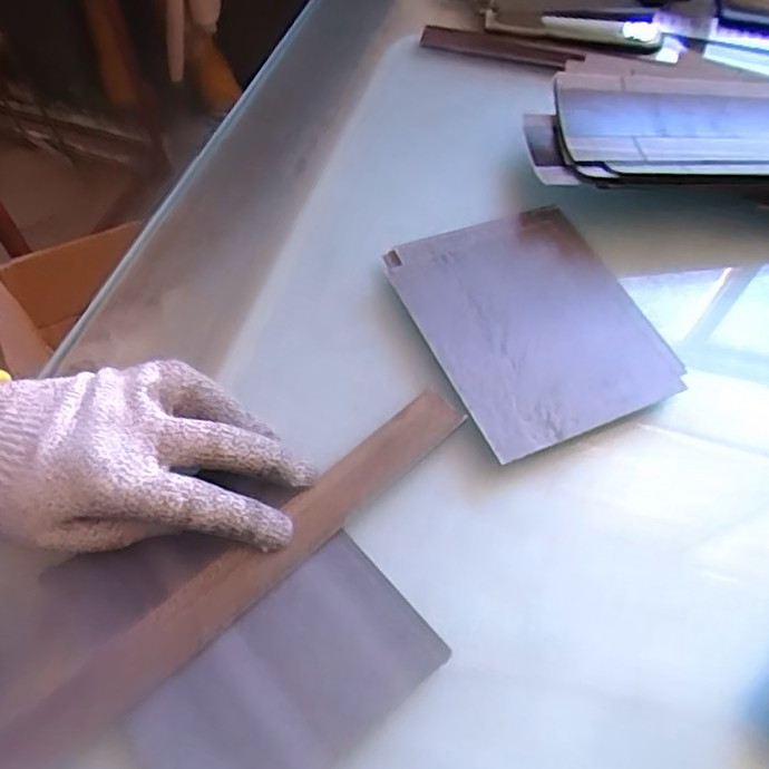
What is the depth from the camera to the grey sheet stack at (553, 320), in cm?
38.5
